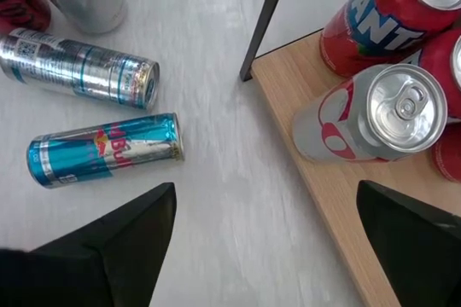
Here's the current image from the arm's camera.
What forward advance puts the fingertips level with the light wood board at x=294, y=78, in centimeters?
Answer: 19.8 cm
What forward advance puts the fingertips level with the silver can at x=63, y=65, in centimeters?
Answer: 17.0 cm
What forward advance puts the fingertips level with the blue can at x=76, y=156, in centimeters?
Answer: 13.8 cm
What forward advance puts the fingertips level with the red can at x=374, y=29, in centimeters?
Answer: 12.8 cm
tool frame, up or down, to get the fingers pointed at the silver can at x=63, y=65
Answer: up
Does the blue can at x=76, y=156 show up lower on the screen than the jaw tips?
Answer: no
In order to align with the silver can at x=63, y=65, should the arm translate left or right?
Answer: left
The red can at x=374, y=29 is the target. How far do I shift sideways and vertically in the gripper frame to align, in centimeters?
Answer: 9.0 cm to the right; 7.1 cm up
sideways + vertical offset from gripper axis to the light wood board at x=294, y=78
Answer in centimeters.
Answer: 4.7 cm to the right; 2.9 cm up
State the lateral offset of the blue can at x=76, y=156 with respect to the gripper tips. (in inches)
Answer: 6.3 in to the left
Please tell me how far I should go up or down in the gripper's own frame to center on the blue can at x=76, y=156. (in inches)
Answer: 1.4 in down
